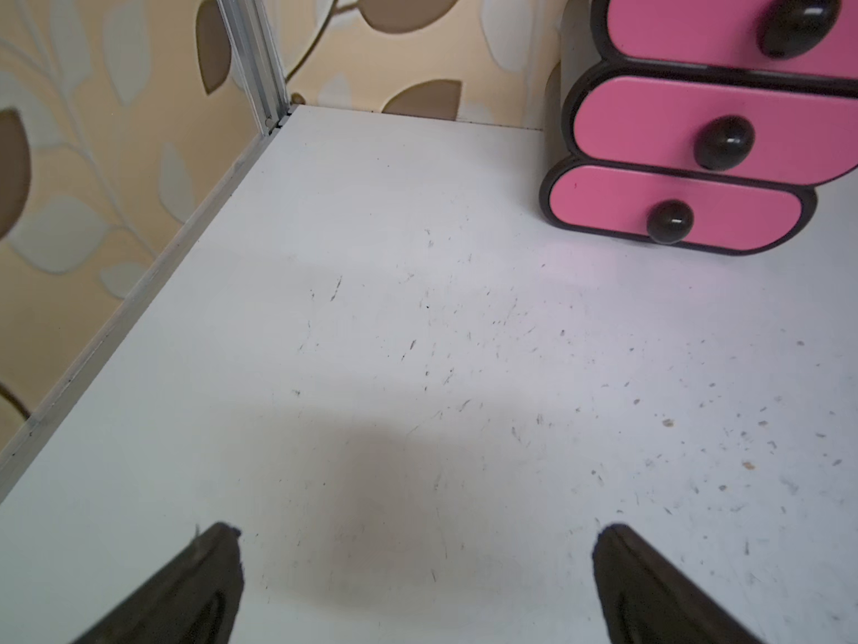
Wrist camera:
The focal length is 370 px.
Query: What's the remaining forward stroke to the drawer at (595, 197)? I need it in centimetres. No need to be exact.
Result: approx. 25 cm
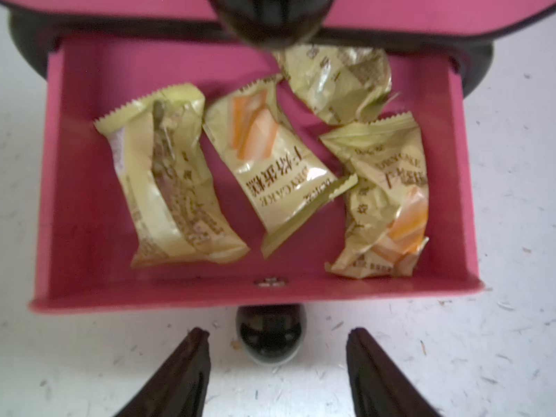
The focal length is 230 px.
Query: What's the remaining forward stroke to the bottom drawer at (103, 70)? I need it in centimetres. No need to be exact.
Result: approx. 7 cm
